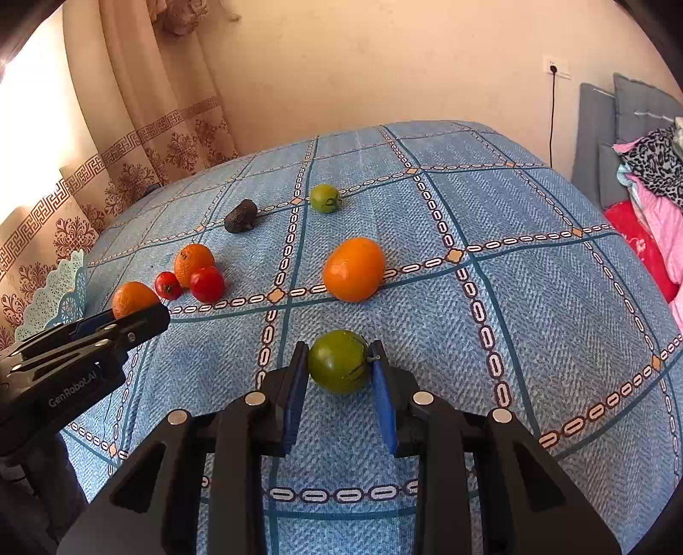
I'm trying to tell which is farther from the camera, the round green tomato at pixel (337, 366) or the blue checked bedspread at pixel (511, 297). The blue checked bedspread sits farther back.
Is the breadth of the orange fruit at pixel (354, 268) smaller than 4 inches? yep
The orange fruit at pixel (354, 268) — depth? I'd say 5.8 inches.
